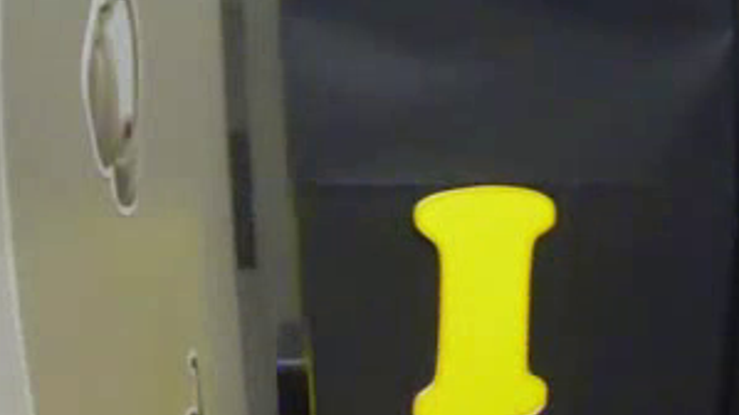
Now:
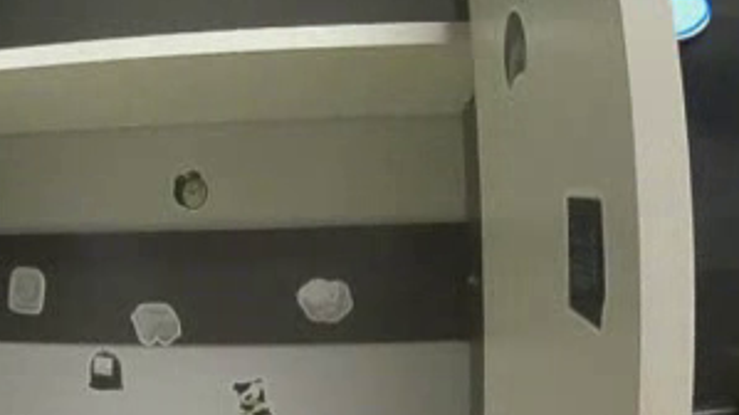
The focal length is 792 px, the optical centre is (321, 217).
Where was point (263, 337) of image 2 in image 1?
hidden
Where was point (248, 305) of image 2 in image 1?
hidden
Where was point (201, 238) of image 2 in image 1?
out of view
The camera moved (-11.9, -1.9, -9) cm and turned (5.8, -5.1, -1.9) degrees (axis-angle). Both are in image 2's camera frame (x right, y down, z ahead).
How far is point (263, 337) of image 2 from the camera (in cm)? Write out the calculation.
Match in image 1: hidden, so can't triangulate
Depth by eye: about 76.0 cm
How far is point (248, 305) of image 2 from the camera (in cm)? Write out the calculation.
Match in image 1: hidden, so can't triangulate
Depth by eye: about 76.1 cm
